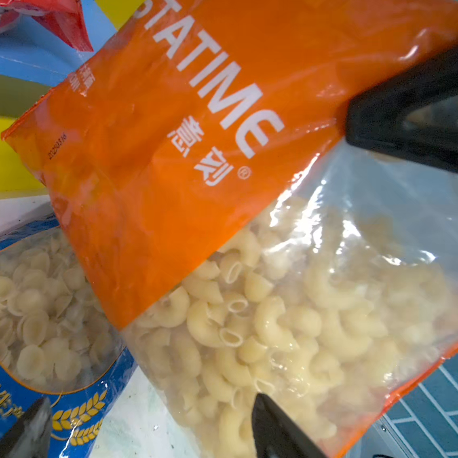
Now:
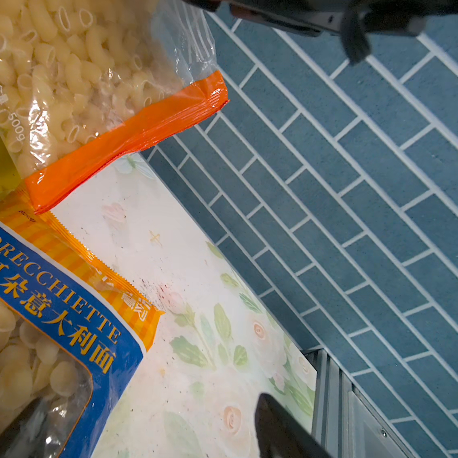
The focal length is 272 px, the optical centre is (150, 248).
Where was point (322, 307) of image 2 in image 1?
hidden
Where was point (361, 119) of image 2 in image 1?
hidden
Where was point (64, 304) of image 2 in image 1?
hidden
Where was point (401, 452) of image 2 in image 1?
[401, 450]
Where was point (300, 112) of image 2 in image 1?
hidden
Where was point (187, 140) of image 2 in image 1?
hidden
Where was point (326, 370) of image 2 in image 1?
hidden
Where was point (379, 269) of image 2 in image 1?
hidden
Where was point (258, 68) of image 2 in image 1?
hidden
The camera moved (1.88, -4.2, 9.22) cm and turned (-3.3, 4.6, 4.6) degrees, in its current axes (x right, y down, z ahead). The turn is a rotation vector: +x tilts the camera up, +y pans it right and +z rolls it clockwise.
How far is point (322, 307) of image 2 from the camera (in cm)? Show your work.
Match in image 1: hidden, so can't triangulate
Depth by eye ≈ 47.0 cm
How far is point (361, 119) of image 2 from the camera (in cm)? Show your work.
Match in image 1: hidden, so can't triangulate
Depth by eye ≈ 36.5 cm
